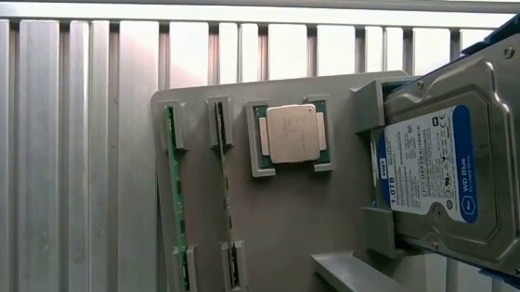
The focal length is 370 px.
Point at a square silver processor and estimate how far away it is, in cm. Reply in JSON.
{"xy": [292, 128], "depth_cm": 27.6}
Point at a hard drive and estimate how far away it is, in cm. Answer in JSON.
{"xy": [449, 147], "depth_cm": 19.0}
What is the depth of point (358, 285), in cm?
21.6
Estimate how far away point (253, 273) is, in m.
0.289
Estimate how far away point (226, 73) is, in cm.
29.3
